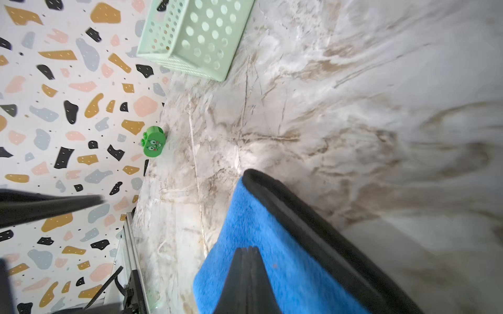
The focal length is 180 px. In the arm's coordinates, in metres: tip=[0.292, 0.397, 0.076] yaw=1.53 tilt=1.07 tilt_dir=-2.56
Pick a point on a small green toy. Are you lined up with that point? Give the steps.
Small green toy: pixel (154, 139)
Spot straight below the gripper: (284, 250)
Error right in the image ≈ -0.329 m
Error up in the image ≈ 0.176 m
Image right, in the arm's axes = (cos(yaw), sin(yaw)) = (cos(1.53), sin(1.53)) = (0.041, 0.999)
Image up, in the arm's axes = (-sin(yaw), cos(yaw)) = (-0.999, 0.041)
Move = error right × image right + error up × image up = -0.329 × (0.041, 0.999) + 0.176 × (-0.999, 0.041) = (-0.189, -0.321) m
Target = tip + move = (0.292, 0.397) + (-0.189, -0.321) = (0.103, 0.076) m
Distance to move = √((-0.189)² + (-0.321)²) = 0.373 m
Lined up (within 0.02 m)? 0.373 ≥ 0.02, so no
